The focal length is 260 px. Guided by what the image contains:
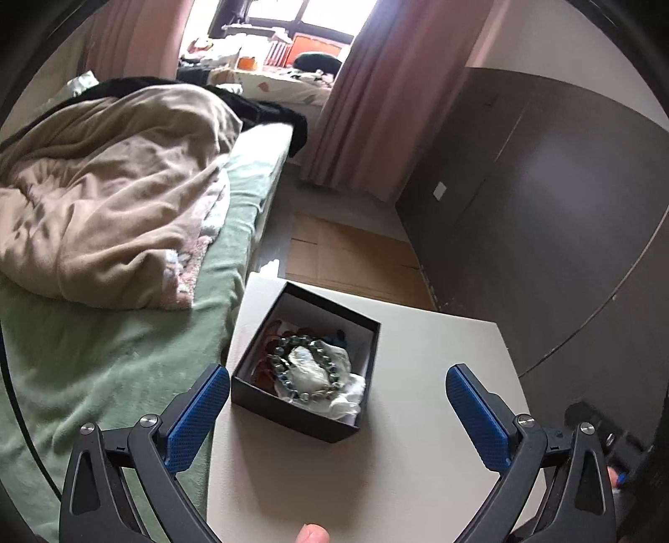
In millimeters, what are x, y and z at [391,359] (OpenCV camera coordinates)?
(67, 84, 296)

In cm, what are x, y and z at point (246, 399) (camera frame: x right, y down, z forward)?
(-7.1, 8.7, 18.2)

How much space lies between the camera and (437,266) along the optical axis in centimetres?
116.2

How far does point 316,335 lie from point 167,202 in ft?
0.912

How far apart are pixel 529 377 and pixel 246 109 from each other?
1.342m

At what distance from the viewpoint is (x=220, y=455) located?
16.2 cm

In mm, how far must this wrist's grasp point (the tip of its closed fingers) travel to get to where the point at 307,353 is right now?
93

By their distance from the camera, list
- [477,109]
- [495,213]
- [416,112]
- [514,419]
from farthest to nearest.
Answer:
[416,112]
[477,109]
[495,213]
[514,419]

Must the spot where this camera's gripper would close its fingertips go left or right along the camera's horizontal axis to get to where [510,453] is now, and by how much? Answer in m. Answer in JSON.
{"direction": "right", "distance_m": 0.054}

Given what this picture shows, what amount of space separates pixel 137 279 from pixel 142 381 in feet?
0.354

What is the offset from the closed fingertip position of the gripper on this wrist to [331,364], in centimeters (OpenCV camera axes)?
(-0.4, 3.1, 8.8)

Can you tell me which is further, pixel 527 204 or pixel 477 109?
pixel 477 109

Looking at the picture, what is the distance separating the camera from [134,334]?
0.653ft

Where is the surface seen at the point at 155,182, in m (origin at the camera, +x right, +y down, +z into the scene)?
(-0.259, -0.155, 0.279)

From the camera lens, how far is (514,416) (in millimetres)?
65

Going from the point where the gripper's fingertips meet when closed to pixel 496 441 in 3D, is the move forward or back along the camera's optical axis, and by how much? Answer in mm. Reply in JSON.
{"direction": "back", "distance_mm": 71}

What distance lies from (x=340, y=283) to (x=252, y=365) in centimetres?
81.8

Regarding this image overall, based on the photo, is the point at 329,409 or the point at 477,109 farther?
the point at 477,109

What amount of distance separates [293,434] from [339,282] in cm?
83.6

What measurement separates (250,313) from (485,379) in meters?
0.335

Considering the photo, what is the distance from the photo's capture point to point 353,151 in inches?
53.45

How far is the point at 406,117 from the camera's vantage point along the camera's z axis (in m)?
1.192

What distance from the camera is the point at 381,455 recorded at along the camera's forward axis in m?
0.209

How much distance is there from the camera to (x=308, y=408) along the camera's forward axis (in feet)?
0.629

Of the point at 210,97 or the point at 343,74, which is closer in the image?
the point at 210,97

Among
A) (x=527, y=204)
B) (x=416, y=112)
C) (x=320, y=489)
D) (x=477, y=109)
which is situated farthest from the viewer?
(x=416, y=112)

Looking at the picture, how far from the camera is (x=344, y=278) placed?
3.435 feet
